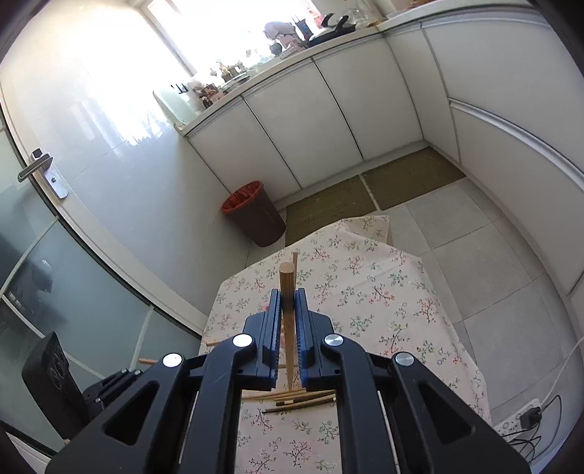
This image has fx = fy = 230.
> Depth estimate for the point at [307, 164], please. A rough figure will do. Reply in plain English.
Along the camera's viewing axis, the point at [307, 164] is 49 in out.
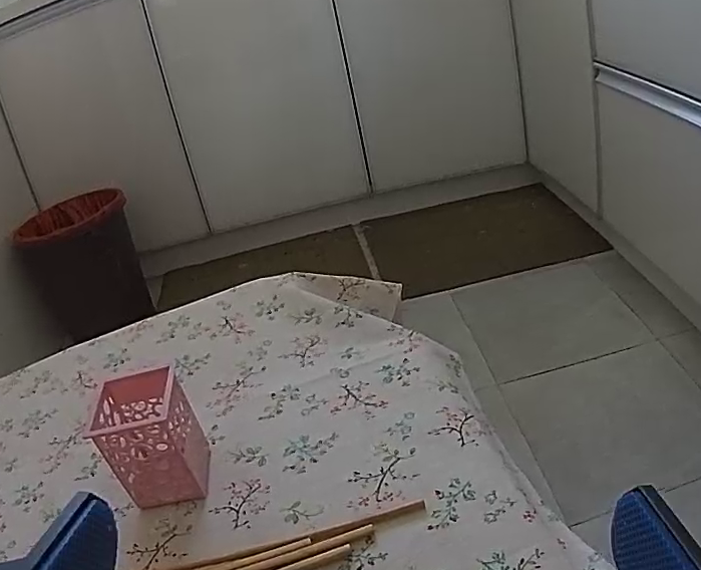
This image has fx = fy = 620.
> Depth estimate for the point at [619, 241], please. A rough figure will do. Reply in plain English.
Along the camera's viewing axis, the point at [619, 241] is 47 in out.
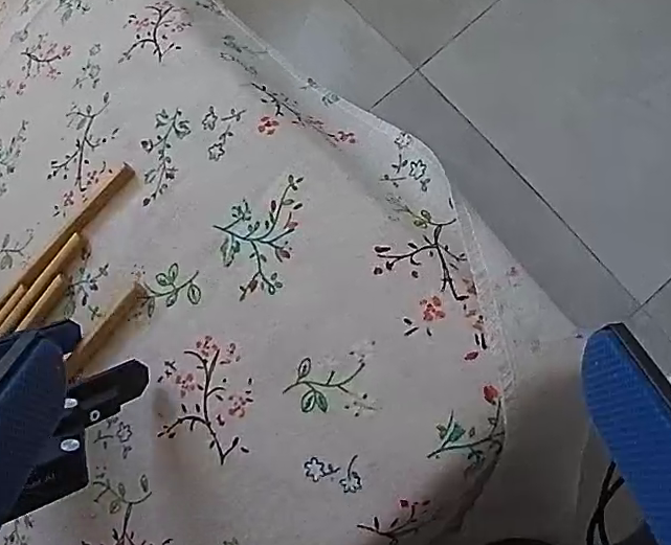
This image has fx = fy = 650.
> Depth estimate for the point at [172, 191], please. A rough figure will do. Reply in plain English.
Along the camera's viewing axis, the point at [172, 191] is 12 in out.
